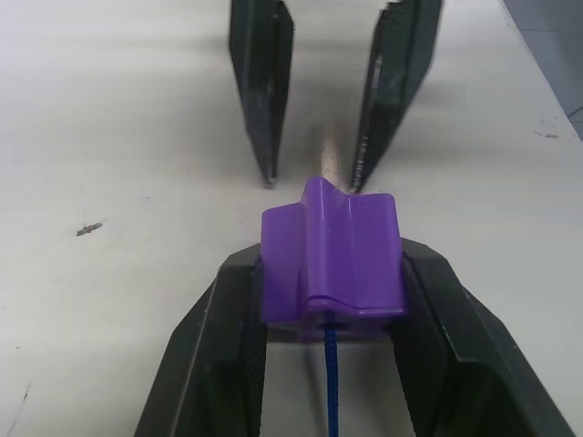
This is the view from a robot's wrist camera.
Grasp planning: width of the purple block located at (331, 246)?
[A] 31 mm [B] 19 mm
A
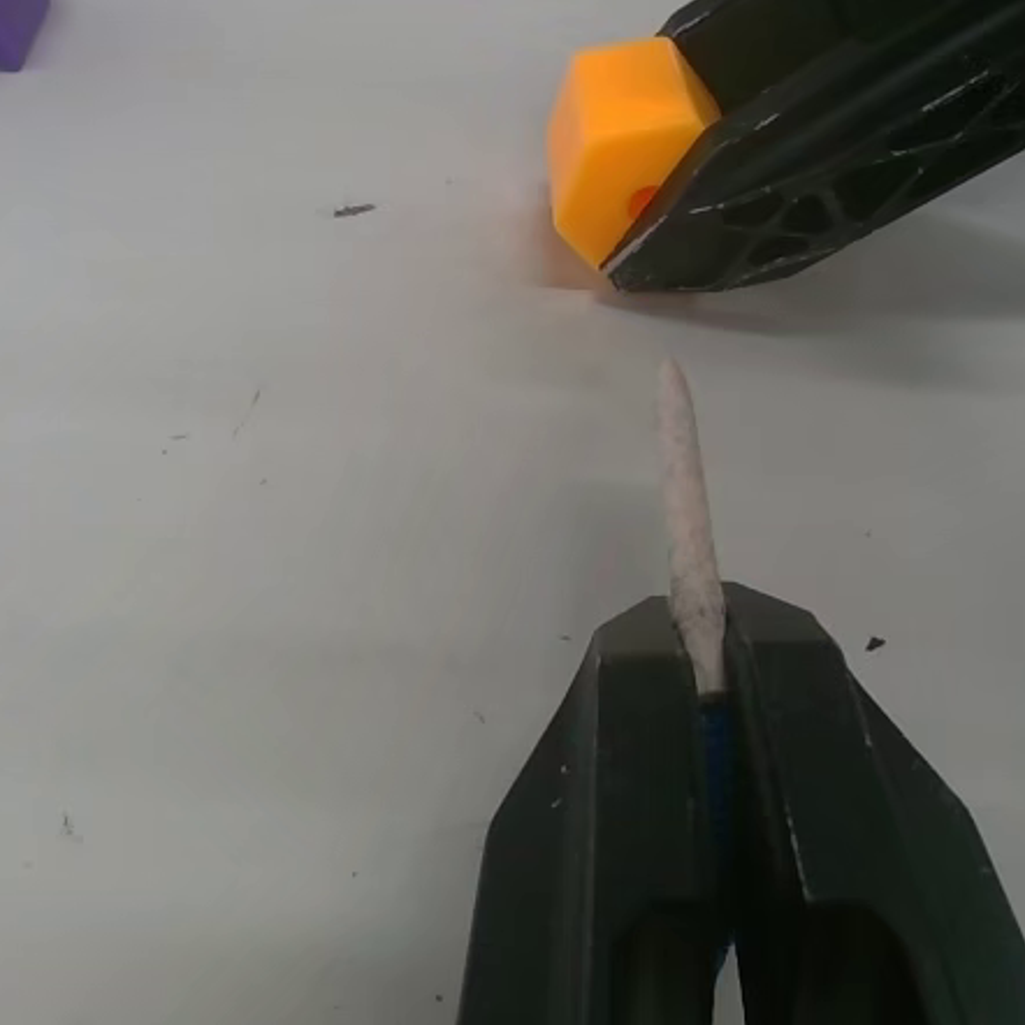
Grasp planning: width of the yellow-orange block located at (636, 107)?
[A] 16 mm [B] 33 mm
B
